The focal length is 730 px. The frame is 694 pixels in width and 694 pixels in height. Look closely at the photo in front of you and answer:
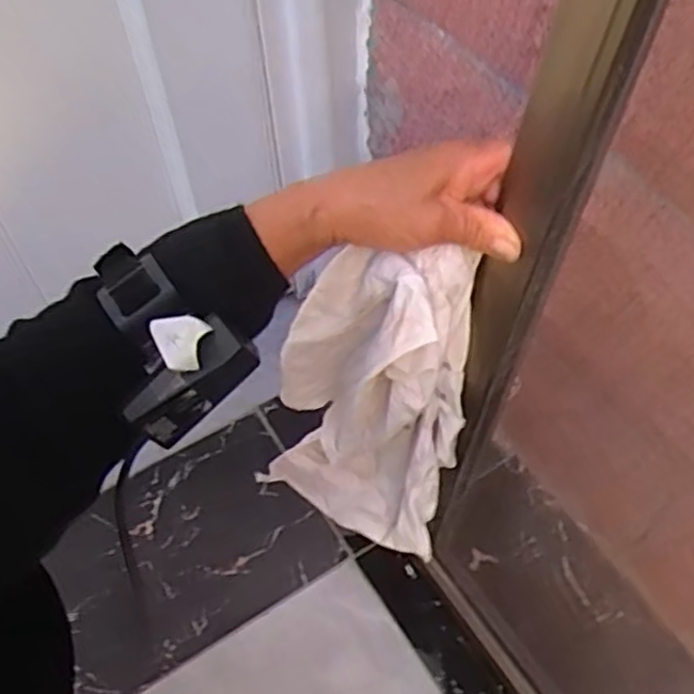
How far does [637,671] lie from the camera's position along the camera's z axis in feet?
2.082

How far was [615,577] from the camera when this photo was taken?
68.3cm

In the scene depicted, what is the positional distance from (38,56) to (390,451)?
52.4 cm

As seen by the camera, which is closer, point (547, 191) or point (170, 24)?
point (547, 191)

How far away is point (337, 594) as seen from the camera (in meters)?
0.691

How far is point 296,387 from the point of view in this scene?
53.5 cm

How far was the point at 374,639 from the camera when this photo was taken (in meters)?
0.663

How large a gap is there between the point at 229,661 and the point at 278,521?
0.456ft

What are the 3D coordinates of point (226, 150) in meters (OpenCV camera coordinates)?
(-0.148, -0.244, 0.903)

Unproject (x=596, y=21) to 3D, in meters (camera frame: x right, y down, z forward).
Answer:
(0.099, -0.129, 0.289)

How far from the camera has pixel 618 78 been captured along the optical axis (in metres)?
0.305

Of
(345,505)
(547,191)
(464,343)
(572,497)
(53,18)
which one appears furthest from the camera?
(572,497)

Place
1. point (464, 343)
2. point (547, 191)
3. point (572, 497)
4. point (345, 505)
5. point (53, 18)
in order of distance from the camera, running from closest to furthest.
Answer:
1. point (547, 191)
2. point (464, 343)
3. point (345, 505)
4. point (53, 18)
5. point (572, 497)

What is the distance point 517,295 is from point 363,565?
1.264ft

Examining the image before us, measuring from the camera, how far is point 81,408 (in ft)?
1.221

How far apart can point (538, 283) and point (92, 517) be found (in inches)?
21.87

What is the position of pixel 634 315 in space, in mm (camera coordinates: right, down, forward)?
(200, -22, 507)

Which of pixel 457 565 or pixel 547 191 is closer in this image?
pixel 547 191

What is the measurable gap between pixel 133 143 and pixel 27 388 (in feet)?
1.963

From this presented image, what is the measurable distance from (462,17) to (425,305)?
26.3 centimetres

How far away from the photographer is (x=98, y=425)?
0.374 m

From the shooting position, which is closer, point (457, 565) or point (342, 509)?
point (342, 509)

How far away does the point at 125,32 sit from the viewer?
639mm
